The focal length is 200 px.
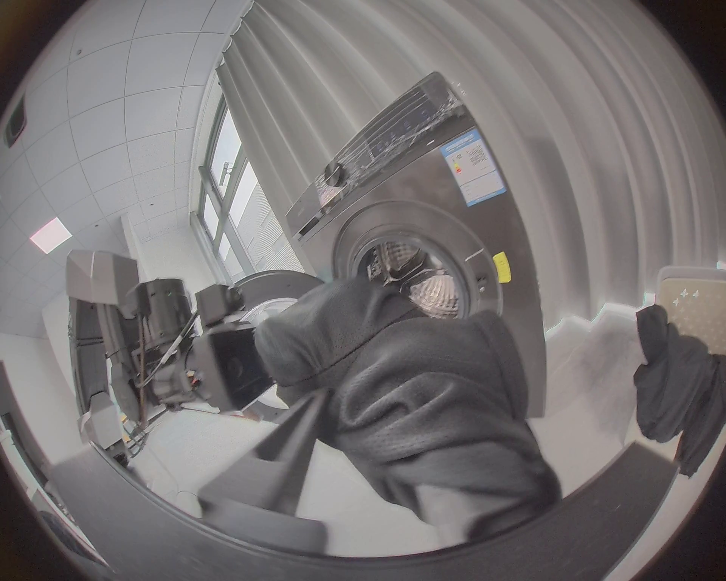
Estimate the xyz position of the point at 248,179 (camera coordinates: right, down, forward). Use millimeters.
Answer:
(-1240, -1200, 1762)

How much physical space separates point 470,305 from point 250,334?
0.392m

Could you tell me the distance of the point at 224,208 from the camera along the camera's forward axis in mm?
2285

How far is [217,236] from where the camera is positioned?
290.1cm

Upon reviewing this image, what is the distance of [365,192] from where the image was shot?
39.1 centimetres

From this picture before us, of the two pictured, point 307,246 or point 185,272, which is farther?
point 185,272

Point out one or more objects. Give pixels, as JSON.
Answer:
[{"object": "cloth", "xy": [422, 394]}]

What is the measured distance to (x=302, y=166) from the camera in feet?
3.081

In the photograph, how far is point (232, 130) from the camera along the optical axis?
4.948 ft

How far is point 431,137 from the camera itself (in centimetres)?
26.2

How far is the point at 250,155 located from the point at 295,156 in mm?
505

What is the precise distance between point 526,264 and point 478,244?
0.296 feet

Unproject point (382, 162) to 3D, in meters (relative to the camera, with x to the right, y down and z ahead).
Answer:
(0.036, -0.241, 0.332)

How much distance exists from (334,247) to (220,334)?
18.19 inches

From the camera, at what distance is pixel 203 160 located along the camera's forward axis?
6.641 ft

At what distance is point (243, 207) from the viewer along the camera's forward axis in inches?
81.43

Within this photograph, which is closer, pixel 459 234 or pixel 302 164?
pixel 459 234

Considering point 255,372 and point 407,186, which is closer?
point 255,372
